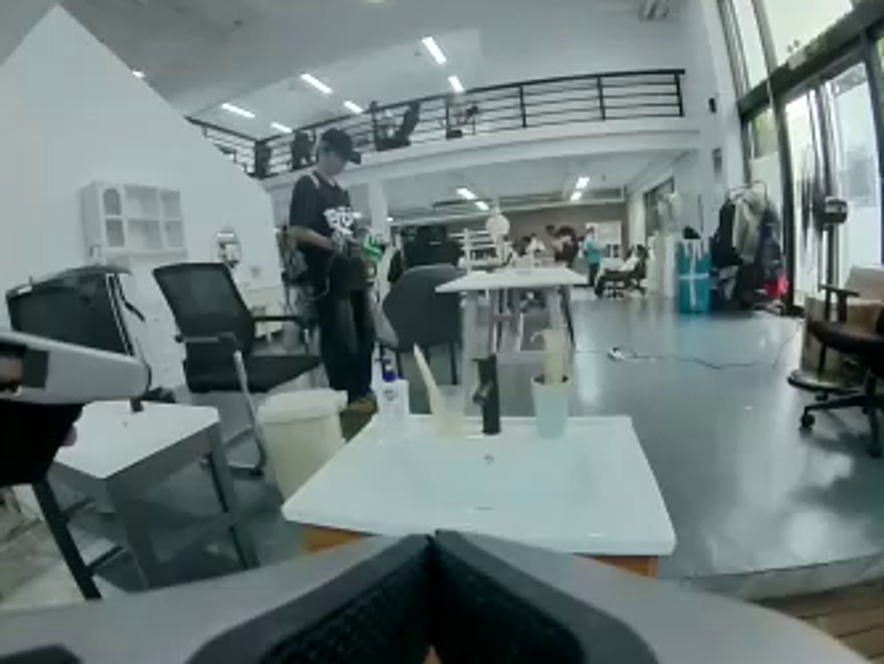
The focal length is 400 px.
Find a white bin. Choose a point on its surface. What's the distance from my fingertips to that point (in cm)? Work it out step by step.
Where the fingertips would meet: pixel (416, 531), depth: about 10.7 cm
White bin: pixel (301, 420), depth: about 129.1 cm
Forward = object depth - fingertip depth = 129.1 - 10.7 = 118.4 cm
Right of the fingertips: about -46.2 cm
Down from the fingertips: about 20.9 cm
Total distance = sqrt(forward^2 + right^2 + down^2) = sqrt(118.4^2 + (-46.2)^2 + 20.9^2) = 128.8 cm
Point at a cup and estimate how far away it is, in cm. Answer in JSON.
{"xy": [548, 394], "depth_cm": 78.4}
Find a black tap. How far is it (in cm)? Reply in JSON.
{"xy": [484, 397], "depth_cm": 83.2}
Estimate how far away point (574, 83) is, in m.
5.461
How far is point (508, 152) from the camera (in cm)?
584.5
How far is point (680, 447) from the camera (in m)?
1.553
